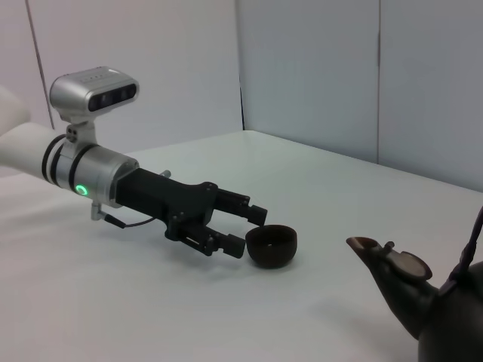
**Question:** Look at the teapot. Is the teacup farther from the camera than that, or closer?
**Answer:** farther

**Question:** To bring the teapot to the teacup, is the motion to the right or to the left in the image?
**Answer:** left

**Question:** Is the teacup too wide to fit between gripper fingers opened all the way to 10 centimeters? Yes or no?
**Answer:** no

